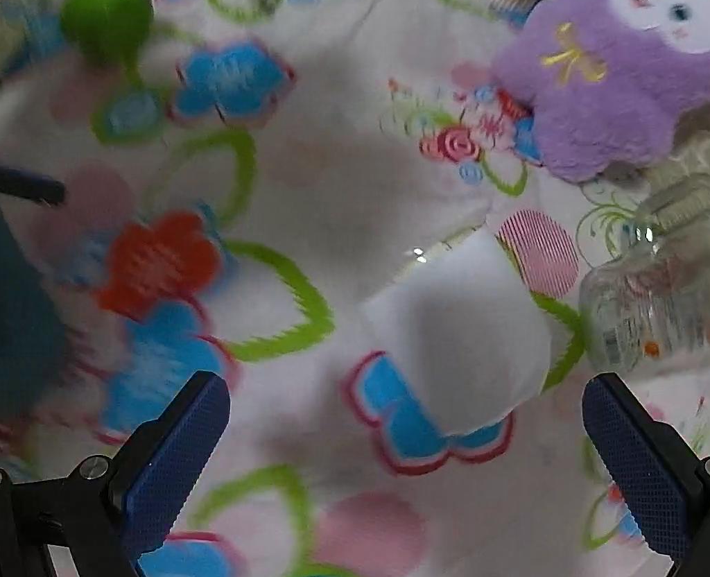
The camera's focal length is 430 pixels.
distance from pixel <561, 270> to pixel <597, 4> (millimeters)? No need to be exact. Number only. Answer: 168
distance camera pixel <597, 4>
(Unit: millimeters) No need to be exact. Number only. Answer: 179
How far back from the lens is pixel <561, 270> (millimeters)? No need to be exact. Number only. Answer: 241
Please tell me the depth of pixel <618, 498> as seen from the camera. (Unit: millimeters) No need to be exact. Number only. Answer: 205
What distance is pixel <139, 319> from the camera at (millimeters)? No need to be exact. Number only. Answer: 188
